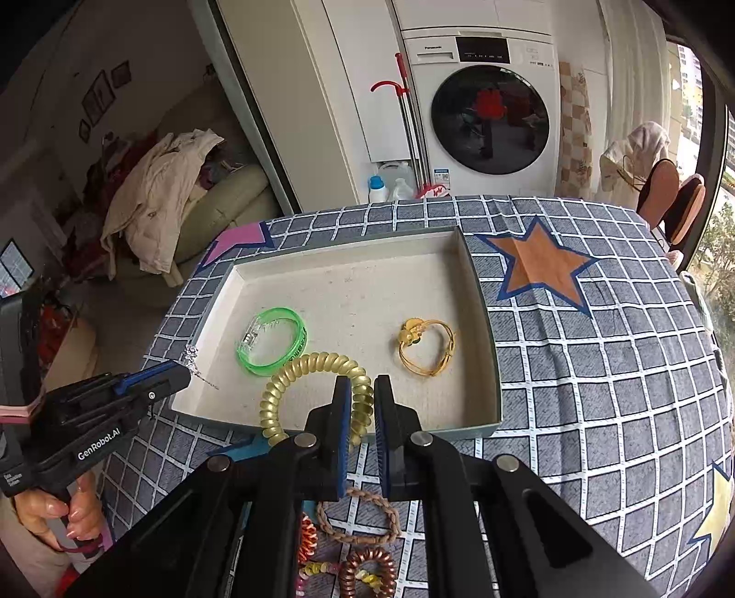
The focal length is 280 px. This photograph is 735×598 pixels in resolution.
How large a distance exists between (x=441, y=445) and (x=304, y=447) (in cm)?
3.8

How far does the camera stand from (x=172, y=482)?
20.4 cm

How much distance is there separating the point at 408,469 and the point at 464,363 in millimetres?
168

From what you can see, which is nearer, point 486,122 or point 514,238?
point 514,238

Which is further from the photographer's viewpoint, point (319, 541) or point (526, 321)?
point (526, 321)

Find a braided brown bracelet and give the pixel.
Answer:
[363,515]

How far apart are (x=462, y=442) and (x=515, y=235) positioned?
0.250m

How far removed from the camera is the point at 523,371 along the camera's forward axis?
0.201 meters

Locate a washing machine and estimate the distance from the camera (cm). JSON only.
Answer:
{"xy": [487, 111], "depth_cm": 80.2}

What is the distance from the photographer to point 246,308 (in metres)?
0.333

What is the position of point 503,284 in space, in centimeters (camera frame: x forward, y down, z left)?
(26.2, -3.0, -14.7)

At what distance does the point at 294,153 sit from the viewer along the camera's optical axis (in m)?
0.914

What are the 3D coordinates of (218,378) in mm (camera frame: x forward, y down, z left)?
(274, 69, 153)

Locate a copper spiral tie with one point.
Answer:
(368,571)

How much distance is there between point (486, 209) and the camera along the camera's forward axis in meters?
0.341

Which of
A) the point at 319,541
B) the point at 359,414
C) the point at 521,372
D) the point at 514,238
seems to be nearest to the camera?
the point at 359,414

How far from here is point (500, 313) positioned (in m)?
0.241

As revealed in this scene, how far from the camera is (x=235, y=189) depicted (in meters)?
0.899

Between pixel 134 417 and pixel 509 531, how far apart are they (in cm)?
18.7

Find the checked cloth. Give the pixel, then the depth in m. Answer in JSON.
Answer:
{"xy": [597, 368], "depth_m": 0.178}

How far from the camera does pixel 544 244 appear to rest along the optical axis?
0.916 feet

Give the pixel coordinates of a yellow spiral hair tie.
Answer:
(313, 368)

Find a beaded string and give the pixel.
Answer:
[317, 568]
